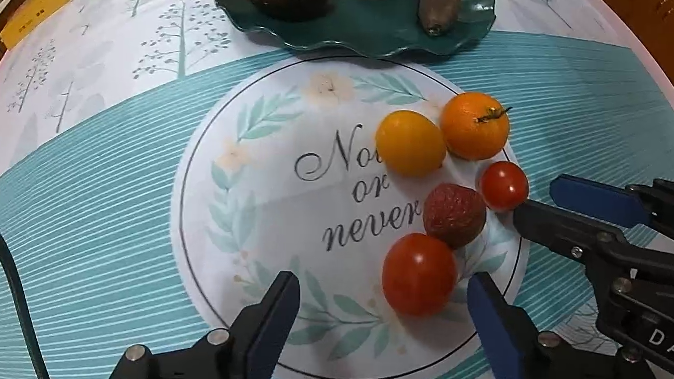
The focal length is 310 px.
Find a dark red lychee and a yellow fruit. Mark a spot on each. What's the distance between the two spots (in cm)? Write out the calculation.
Dark red lychee: pixel (454, 215), depth ≈ 13.2 cm
Yellow fruit: pixel (410, 142), depth ≈ 14.2 cm
Difference in the image plane ≈ 3.8 cm
Depth difference = 14.2 - 13.2 = 1.0 cm
Total distance = sqrt(difference in the image plane^2 + depth difference^2) = sqrt(3.8^2 + 1.0^2) = 3.9 cm
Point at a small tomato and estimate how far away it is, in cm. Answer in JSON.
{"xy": [504, 184], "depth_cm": 14.9}
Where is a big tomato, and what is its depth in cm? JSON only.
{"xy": [418, 273], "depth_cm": 11.9}
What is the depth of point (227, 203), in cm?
14.3
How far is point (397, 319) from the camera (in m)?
0.136
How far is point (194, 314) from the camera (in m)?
0.120
